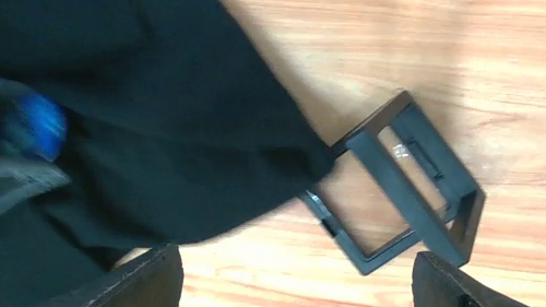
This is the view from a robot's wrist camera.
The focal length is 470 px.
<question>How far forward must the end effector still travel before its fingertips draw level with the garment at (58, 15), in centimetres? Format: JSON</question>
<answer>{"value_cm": 15.5}</answer>
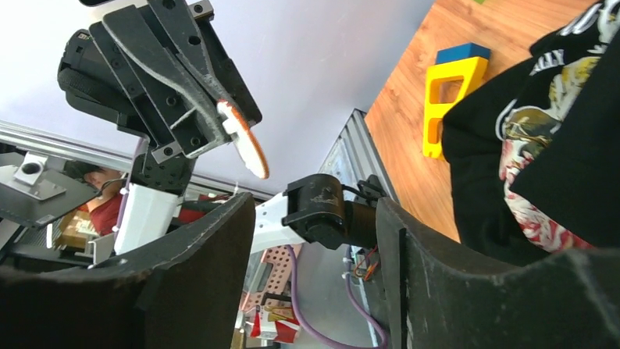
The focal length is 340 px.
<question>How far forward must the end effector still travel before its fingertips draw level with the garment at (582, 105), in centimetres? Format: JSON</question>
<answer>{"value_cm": 6.5}</answer>
